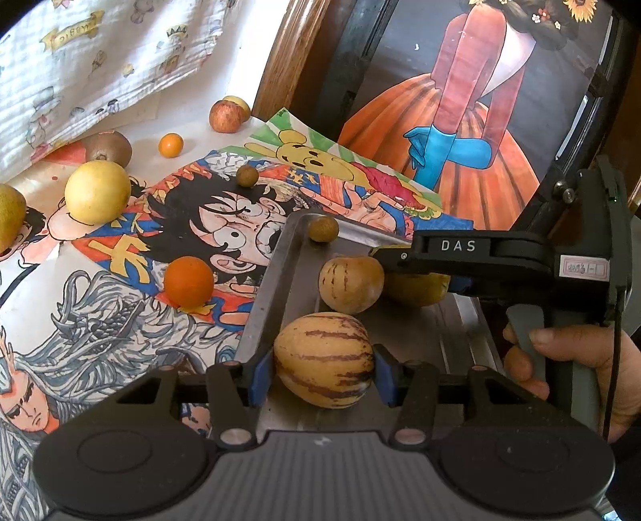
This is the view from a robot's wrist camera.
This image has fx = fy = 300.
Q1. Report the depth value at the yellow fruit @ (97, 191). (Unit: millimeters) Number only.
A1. 172

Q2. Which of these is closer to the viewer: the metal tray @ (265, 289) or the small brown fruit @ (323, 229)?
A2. metal tray

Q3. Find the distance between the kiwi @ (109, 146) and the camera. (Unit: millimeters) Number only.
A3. 225

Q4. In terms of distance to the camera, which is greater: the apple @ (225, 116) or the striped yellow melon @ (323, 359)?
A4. apple

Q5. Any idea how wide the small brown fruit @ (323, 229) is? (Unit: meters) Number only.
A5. 0.030

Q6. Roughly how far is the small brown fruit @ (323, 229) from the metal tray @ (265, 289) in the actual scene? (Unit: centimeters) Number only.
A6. 10.4

